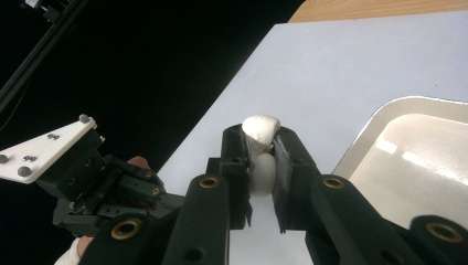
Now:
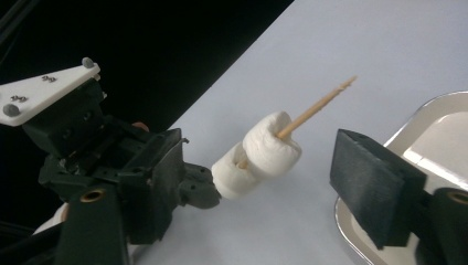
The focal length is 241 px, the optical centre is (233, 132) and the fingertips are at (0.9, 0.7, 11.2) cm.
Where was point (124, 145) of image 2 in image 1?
[123, 182]
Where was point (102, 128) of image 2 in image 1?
[103, 169]
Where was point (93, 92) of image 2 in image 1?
[92, 140]
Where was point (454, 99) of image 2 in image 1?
[398, 105]
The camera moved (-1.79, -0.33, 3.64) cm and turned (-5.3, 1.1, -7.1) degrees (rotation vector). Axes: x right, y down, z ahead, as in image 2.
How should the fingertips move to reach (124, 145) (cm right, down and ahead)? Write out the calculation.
Match in image 1: (123, 182)
Lens distortion: small
Without the rotation = (123, 182) rotated by (5.3, -1.1, 7.1) degrees = (115, 145)
Parallax in x = 115 - 124 = -9 px, too small to triangulate
Depth by eye ≈ 18.4 cm
Right of the camera = (x - centre x) · depth / focal length = (124 - 233) · 18.4 / 241 = -8.3 cm
Down from the camera = (y - centre y) · depth / focal length = (145 - 132) · 18.4 / 241 = 1.0 cm
Offset = (right, down, depth) - fingertips = (-8.3, 1.0, 18.4) - (0.9, 0.7, 11.2) = (-9.2, 0.3, 7.2) cm
Would closing now pinch that exact spot? no
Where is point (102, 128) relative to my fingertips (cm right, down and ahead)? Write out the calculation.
Match in image 1: (103, 169)
Lens distortion: small
Without the rotation = (103, 169) rotated by (5.3, -1.1, 7.1) degrees = (96, 130)
Parallax in x = 96 - 102 = -6 px, too small to triangulate
Depth by eye ≈ 18.5 cm
Right of the camera = (x - centre x) · depth / focal length = (102 - 233) · 18.5 / 241 = -10.1 cm
Down from the camera = (y - centre y) · depth / focal length = (128 - 132) · 18.5 / 241 = -0.3 cm
Offset = (right, down, depth) - fingertips = (-10.1, -0.3, 18.5) - (0.9, 0.7, 11.2) = (-11.0, -1.0, 7.3) cm
Would closing now pinch that exact spot? no
